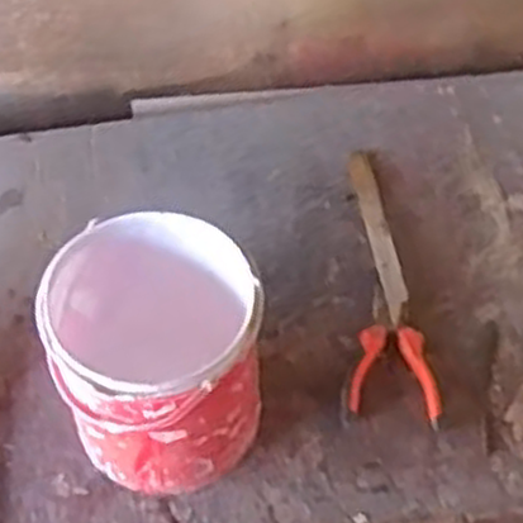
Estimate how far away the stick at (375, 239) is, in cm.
103.4
